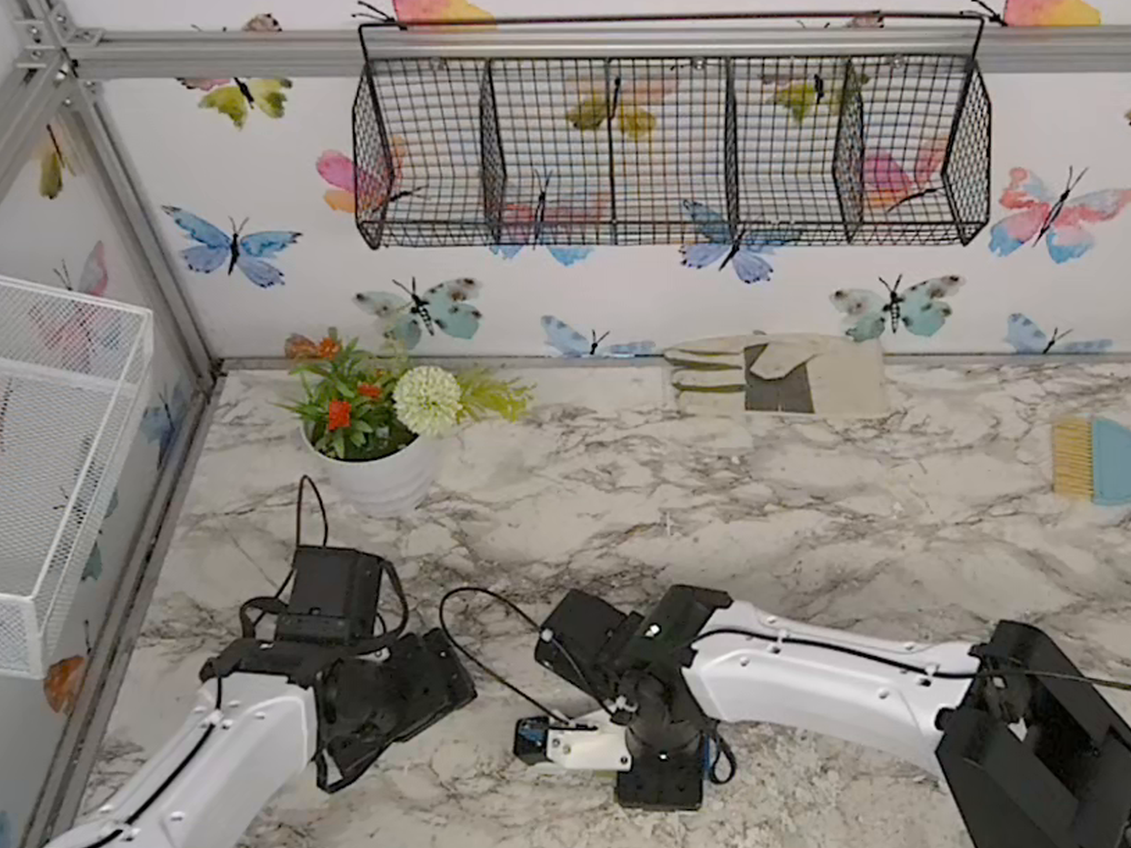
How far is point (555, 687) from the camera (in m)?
0.971
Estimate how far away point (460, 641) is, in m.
1.004
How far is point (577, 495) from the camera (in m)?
1.119
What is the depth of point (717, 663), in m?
0.633
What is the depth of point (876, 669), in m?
0.576
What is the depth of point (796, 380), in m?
1.217
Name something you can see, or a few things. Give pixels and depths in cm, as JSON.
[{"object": "potted plant white pot", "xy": [400, 477], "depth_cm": 104.7}, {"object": "work glove beige grey", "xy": [823, 374], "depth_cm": 122.5}]
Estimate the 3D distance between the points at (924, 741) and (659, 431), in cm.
67.6
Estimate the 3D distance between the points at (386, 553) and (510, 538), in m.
0.126
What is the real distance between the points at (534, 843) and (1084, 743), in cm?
49.6
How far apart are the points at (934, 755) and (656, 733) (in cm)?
29.5
